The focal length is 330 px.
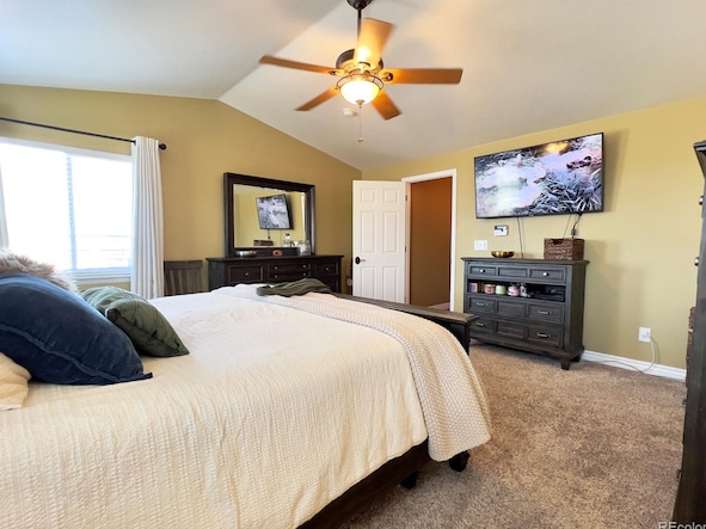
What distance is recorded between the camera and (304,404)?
1040 millimetres

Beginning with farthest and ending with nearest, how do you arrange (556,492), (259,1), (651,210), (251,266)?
1. (251,266)
2. (651,210)
3. (259,1)
4. (556,492)

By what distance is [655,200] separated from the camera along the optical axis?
295 cm

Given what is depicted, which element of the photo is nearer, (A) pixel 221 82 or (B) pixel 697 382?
(B) pixel 697 382

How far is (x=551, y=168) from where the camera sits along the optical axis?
3.37 m

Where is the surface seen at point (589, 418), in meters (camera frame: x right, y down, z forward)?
(1.56, 1.02, 2.18)

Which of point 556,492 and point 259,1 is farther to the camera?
point 259,1

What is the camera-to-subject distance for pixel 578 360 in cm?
328

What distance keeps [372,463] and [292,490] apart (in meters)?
0.34

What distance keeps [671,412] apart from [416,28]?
3.30 metres

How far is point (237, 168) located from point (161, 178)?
0.89 m

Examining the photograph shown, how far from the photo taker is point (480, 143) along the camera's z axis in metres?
4.02

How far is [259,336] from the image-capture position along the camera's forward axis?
4.68 feet

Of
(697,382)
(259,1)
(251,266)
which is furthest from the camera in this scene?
(251,266)

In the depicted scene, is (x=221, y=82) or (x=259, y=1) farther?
(x=221, y=82)

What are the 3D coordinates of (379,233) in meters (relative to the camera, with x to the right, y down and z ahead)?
(0.37, -0.44, 4.73)

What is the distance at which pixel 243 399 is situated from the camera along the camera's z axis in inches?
36.9

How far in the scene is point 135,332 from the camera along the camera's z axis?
1.14 metres

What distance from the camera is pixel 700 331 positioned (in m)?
1.02

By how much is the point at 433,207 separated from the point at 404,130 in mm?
2086

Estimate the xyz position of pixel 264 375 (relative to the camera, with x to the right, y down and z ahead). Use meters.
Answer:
(-0.28, 0.35, 1.04)

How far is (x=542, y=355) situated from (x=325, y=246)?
3159 mm

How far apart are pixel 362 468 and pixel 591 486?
4.01ft
